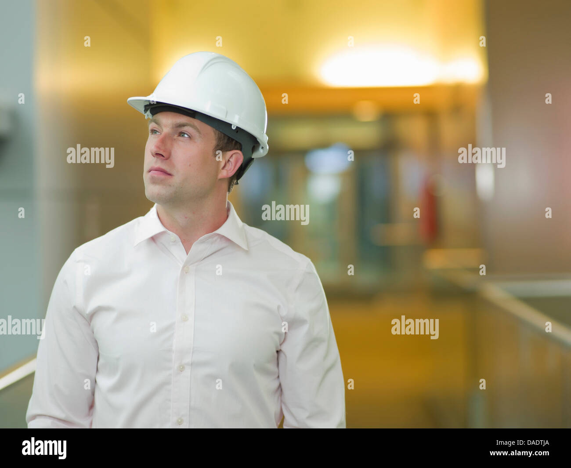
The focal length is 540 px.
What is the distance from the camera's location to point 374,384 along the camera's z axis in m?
2.74

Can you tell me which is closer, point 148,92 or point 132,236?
point 132,236

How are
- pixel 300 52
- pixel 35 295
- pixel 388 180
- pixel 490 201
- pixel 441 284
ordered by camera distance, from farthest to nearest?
1. pixel 388 180
2. pixel 441 284
3. pixel 490 201
4. pixel 300 52
5. pixel 35 295

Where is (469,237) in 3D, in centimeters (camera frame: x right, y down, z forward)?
(129, 2, 375)

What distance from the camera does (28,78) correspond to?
183 centimetres

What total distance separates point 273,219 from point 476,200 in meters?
1.49

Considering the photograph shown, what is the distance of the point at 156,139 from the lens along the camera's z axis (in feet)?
4.27

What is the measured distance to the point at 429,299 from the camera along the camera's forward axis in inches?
175

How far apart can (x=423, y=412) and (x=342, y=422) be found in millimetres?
1911

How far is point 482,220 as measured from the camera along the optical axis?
346 cm

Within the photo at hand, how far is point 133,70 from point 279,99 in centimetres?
153

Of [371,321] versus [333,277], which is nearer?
[371,321]

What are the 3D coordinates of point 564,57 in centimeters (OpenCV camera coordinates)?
(131, -83, 252)

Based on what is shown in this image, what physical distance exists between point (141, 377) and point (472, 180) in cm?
297

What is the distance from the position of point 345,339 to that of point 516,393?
145cm

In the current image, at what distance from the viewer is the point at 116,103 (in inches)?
81.3

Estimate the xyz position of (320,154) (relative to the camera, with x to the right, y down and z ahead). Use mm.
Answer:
(290, -652, 4395)

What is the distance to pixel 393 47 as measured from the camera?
10.1 feet

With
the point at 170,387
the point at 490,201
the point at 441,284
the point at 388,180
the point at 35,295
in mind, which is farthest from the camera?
the point at 388,180

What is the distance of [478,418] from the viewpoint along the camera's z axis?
315cm

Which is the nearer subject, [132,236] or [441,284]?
[132,236]

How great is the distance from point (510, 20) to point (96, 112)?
2113mm

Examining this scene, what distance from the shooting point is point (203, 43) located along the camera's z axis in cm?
233
